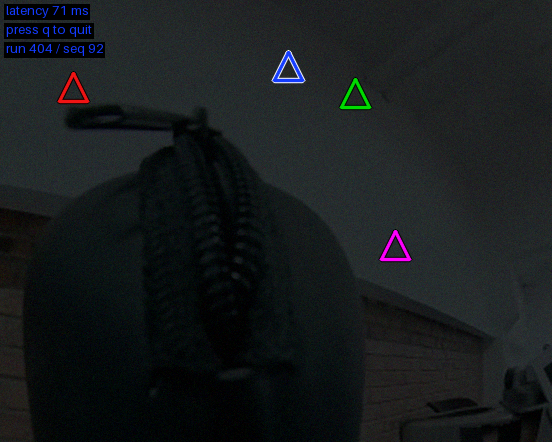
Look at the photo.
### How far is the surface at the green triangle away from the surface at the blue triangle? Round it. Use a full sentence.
A string stretched from the surface at the green triangle to the surface at the blue triangle would measure 53cm.

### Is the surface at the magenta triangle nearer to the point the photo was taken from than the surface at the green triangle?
yes

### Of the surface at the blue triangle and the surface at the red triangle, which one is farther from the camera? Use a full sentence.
Of the surface at the red triangle and the surface at the blue triangle, the more distant from the viewpoint is the surface at the blue triangle.

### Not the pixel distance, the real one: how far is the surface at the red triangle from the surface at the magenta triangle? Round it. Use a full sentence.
A string stretched from the surface at the red triangle to the surface at the magenta triangle would measure 108cm.

